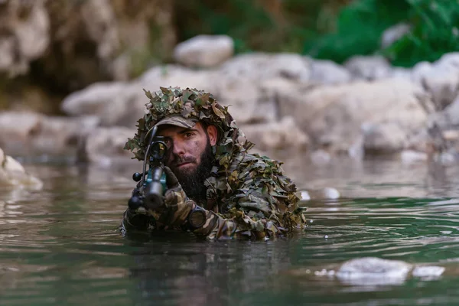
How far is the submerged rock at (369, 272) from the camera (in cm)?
381.8
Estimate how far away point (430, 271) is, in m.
3.867
